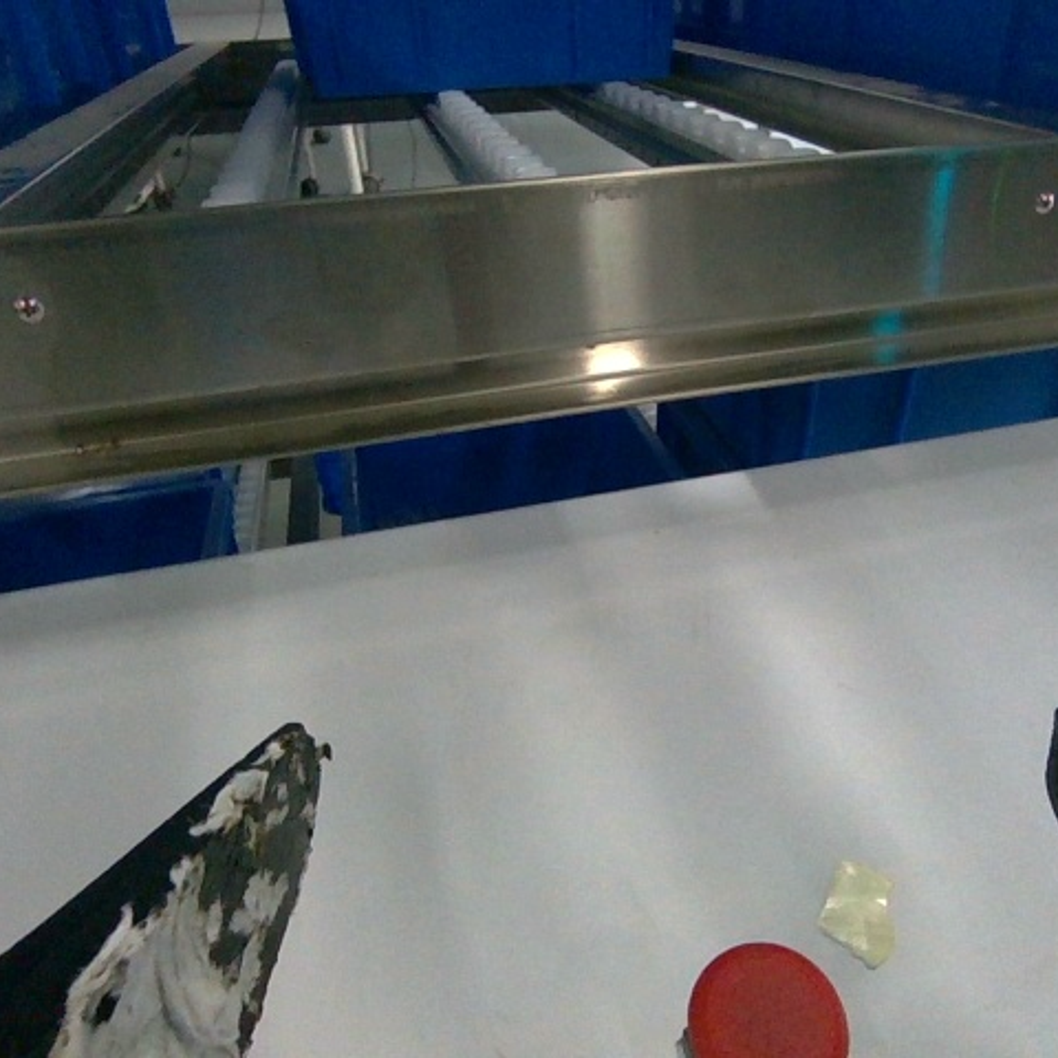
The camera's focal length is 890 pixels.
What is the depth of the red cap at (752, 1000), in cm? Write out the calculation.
Actual span ≈ 3.6 cm
Opposite edges: (691, 1000), (840, 1000)
Span in pixels = 840 - 691 = 149 px
Distance = focal length × actual span / span in pixels = 890 × 3.6 / 149 = 21.5 cm
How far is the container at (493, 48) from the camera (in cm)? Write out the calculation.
Actual span ≈ 32.3 cm
Opposite edges: (298, 48), (671, 48)
Span in pixels = 671 - 298 = 373 px
Distance = focal length × actual span / span in pixels = 890 × 32.3 / 373 = 77.1 cm
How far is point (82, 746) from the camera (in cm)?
35.4
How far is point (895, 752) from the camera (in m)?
0.358
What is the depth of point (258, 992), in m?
0.087
